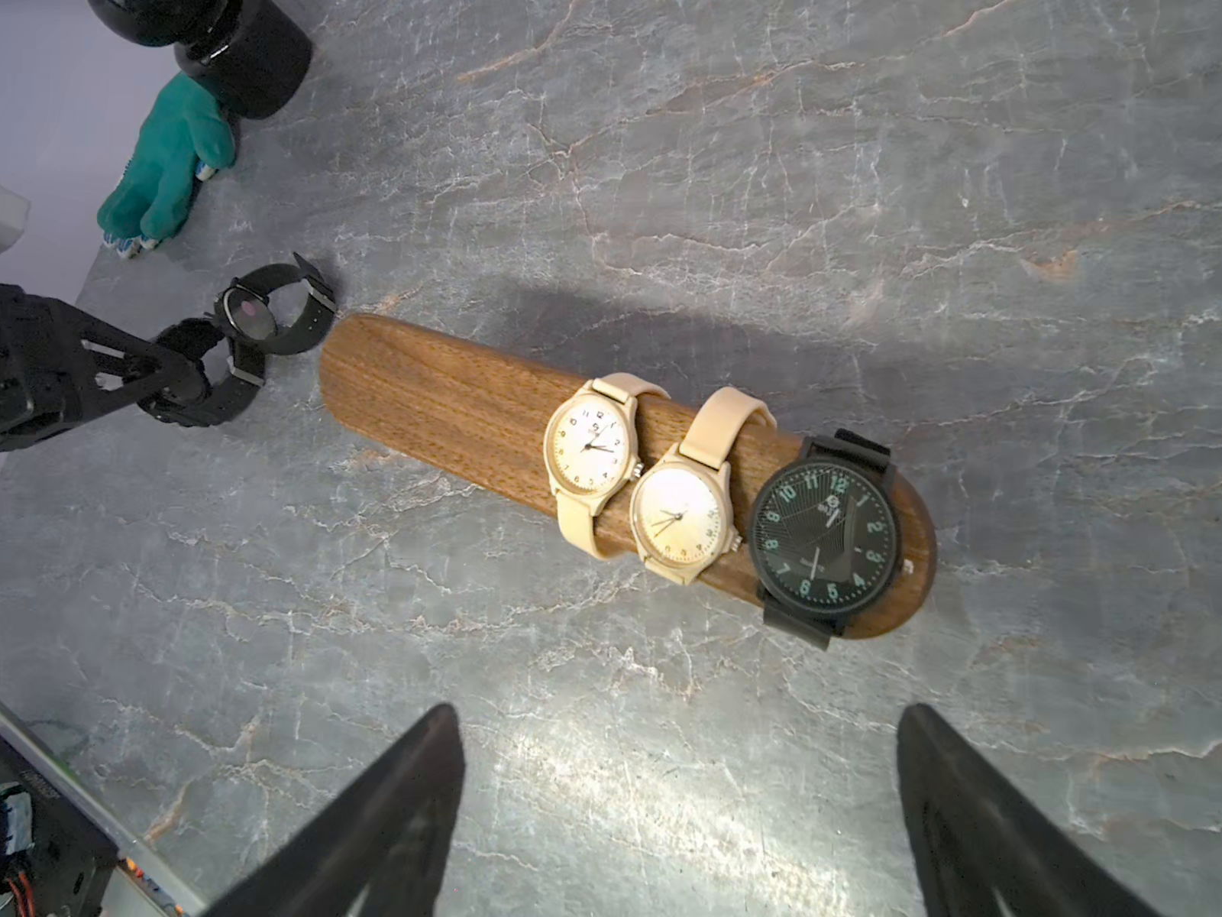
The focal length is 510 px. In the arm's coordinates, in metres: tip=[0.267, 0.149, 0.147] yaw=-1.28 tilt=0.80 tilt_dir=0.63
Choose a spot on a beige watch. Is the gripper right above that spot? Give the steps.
Beige watch: at (592, 456)
Spot straight below the gripper: (779, 664)
Offset right in the picture ≈ -0.043 m
Offset up in the picture ≈ 0.065 m
Picture right, in the arm's axes = (cos(yaw), sin(yaw)) = (cos(-1.28), sin(-1.28)) = (0.287, -0.958)
Picture up, in the arm's axes = (-sin(yaw), cos(yaw)) = (0.958, 0.287)
Move = offset right · picture right + offset up · picture up = -0.043 · (0.287, -0.958) + 0.065 · (0.958, 0.287) = (0.050, 0.060) m
New position = tip + move = (0.267, 0.149) + (0.050, 0.060) = (0.317, 0.209) m
Length of the move = √(0.050² + 0.060²) = 0.078 m
Lined up (within 0.02 m)? 0.078 ≥ 0.02, so no
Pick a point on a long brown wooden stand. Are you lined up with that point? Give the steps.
Long brown wooden stand: at (444, 399)
Spot straight below the gripper: (779, 664)
Offset right in the picture ≈ -0.112 m
Offset up in the picture ≈ 0.093 m
Picture right, in the arm's axes = (cos(yaw), sin(yaw)) = (cos(-1.28), sin(-1.28)) = (0.287, -0.958)
Picture up, in the arm's axes = (-sin(yaw), cos(yaw)) = (0.958, 0.287)
Move = offset right · picture right + offset up · picture up = -0.112 · (0.287, -0.958) + 0.093 · (0.958, 0.287) = (0.057, 0.134) m
New position = tip + move = (0.267, 0.149) + (0.057, 0.134) = (0.324, 0.283) m
Length of the move = √(0.057² + 0.134²) = 0.146 m
Lined up (within 0.02 m)? 0.146 ≥ 0.02, so no
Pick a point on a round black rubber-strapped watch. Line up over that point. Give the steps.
Round black rubber-strapped watch: at (826, 523)
Spot straight below the gripper: (779, 664)
Offset right in the picture ≈ 0.027 m
Offset up in the picture ≈ 0.043 m
Picture right, in the arm's axes = (cos(yaw), sin(yaw)) = (cos(-1.28), sin(-1.28)) = (0.287, -0.958)
Picture up, in the arm's axes = (-sin(yaw), cos(yaw)) = (0.958, 0.287)
Move = offset right · picture right + offset up · picture up = 0.027 · (0.287, -0.958) + 0.043 · (0.958, 0.287) = (0.049, -0.014) m
New position = tip + move = (0.267, 0.149) + (0.049, -0.014) = (0.316, 0.135) m
Length of the move = √(0.049² + (-0.014)²) = 0.051 m
Lined up already (within 0.02 m)? 0.051 ≥ 0.02, so no
